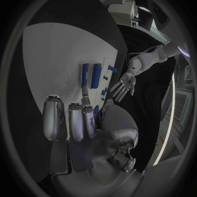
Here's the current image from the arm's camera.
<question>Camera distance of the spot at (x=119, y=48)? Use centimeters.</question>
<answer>~34.0 cm</answer>
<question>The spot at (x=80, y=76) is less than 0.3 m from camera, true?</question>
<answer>yes</answer>
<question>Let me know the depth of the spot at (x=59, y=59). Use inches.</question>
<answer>~3.7 in</answer>
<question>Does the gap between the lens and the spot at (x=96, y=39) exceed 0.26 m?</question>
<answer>no</answer>
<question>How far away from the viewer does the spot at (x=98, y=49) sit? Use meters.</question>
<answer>~0.175 m</answer>
